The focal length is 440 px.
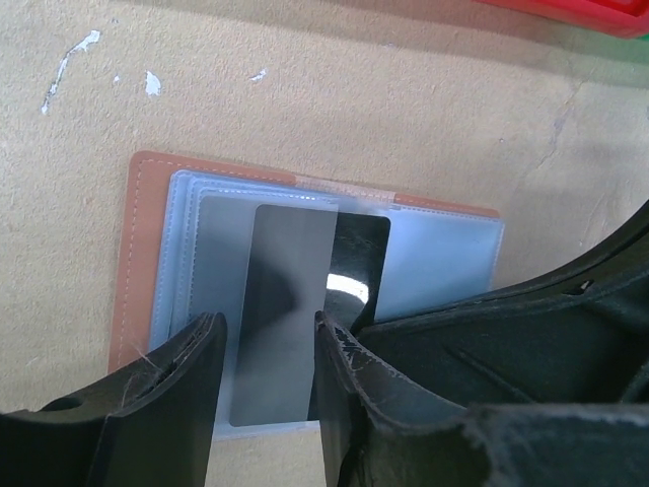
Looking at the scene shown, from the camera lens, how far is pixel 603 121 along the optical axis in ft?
0.765

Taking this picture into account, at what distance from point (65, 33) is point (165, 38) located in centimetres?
3.0

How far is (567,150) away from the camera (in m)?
0.226

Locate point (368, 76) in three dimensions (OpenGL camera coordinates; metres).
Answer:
(0.017, 0.065, -0.172)

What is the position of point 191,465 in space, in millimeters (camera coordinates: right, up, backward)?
(-31, -51, -97)

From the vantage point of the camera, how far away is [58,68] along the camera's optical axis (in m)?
0.126

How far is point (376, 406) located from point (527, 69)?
19.1 cm

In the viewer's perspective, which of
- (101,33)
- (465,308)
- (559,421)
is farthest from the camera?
(465,308)

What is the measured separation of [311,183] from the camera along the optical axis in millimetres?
169

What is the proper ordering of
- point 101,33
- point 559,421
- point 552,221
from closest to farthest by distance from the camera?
point 559,421
point 101,33
point 552,221

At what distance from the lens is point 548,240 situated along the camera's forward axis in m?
0.230

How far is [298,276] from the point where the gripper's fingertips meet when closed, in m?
0.022

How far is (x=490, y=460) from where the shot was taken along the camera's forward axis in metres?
0.032

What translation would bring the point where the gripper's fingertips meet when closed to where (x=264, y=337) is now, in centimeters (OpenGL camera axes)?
(-0.3, -0.8, -1.3)

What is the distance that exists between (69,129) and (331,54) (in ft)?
0.313

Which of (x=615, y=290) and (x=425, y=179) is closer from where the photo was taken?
(x=615, y=290)

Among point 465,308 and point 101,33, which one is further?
point 465,308

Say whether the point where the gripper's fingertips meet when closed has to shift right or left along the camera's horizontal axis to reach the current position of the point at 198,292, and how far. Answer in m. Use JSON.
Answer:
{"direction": "left", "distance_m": 0.024}

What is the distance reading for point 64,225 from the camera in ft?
0.437

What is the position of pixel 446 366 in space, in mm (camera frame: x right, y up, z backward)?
(43, -44, -159)

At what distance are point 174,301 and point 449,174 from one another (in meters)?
0.128

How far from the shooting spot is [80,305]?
0.457ft

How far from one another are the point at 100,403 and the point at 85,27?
0.116 metres

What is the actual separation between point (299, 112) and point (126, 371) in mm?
111

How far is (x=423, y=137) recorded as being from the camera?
0.187 meters

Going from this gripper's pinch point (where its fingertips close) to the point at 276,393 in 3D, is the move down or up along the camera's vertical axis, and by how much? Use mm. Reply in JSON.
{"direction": "down", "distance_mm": 31}

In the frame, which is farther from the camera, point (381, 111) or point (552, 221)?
point (552, 221)
